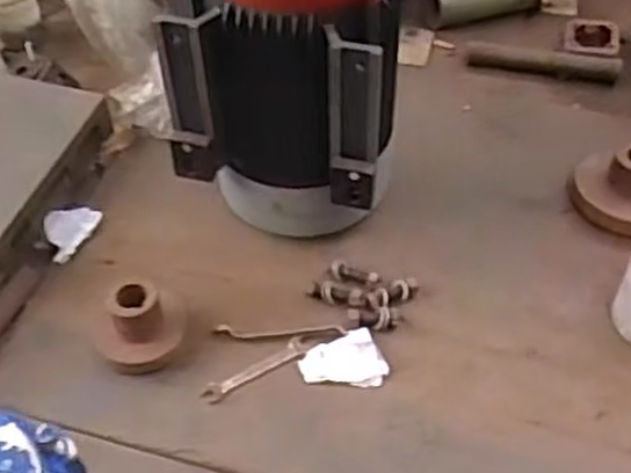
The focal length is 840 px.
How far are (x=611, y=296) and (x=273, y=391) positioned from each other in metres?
0.488

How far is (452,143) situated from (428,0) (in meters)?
0.377

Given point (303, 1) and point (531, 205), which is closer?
point (303, 1)

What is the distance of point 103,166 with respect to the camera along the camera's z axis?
4.424 feet

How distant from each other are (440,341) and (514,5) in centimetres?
77.4

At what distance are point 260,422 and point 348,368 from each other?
0.429 ft

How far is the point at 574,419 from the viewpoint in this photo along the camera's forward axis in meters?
1.035

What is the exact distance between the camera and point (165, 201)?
1.259m

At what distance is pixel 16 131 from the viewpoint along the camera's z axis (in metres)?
1.266

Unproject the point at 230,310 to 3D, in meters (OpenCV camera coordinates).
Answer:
(-0.116, 0.100, 1.148)

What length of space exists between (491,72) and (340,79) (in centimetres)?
63.8

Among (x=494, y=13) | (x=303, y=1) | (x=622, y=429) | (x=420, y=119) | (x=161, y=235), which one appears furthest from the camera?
(x=494, y=13)

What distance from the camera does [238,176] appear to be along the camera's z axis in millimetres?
1174

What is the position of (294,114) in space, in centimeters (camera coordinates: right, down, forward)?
(-2.6, -15.0, 103.2)

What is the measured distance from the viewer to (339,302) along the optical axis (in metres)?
1.141

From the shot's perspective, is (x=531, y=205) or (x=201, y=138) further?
(x=531, y=205)

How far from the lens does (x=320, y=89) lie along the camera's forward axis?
3.254 ft

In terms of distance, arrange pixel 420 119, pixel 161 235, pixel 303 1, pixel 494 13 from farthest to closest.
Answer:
pixel 494 13 → pixel 420 119 → pixel 161 235 → pixel 303 1

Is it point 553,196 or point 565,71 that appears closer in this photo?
point 553,196

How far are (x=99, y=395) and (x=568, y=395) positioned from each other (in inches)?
23.13

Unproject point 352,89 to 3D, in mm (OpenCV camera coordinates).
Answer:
(42, -169, 969)

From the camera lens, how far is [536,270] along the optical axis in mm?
1194

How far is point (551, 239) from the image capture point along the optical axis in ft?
4.039
